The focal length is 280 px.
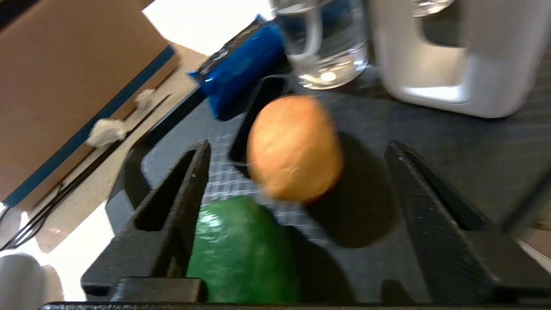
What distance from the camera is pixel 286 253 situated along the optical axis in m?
0.16

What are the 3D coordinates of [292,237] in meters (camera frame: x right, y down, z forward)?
(0.012, 0.059, 0.201)

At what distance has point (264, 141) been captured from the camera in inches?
6.81

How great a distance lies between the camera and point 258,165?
174mm

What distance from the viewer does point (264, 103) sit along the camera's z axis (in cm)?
27.0

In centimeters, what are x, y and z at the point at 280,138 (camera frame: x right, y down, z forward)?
(0.2, -1.1, 16.9)

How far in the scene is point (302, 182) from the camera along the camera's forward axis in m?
0.17

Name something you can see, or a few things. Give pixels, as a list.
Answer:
- dark tray (430, 125)

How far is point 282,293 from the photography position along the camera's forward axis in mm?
145

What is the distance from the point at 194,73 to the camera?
0.922 ft

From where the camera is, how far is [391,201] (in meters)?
0.19

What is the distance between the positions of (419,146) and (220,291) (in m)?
0.16
